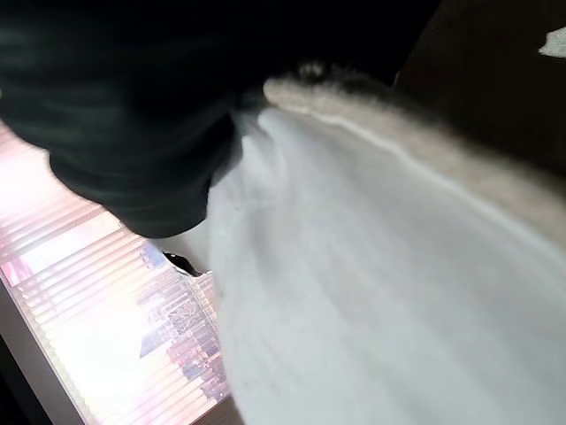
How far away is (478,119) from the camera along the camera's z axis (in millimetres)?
129

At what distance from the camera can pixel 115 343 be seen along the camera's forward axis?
1.28 m

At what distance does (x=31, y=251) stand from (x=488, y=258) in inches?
66.56

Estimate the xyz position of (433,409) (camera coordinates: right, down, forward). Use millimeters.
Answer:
(39, 44, 67)

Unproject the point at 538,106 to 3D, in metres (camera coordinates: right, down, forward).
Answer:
(0.120, -0.053, 0.124)

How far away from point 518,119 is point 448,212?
0.323ft

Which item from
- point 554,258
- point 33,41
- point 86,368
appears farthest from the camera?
point 86,368

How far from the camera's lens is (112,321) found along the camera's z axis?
129.3 centimetres

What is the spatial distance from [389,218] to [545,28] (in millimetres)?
127

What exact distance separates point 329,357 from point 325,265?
27 millimetres

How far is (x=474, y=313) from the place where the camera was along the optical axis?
0.218 feet

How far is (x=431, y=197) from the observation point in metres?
0.07

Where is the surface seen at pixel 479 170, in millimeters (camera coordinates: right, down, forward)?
(68, -18, 90)

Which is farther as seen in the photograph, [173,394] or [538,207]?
[173,394]

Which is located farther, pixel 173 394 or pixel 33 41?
pixel 173 394

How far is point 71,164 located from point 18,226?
5.438 ft

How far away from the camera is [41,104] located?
0.221ft

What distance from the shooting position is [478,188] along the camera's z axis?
0.08 m

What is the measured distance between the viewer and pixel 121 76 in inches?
2.53

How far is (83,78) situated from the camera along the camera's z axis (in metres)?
0.06

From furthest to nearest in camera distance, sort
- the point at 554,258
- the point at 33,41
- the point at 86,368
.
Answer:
the point at 86,368 > the point at 554,258 > the point at 33,41

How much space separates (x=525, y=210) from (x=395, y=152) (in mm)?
44
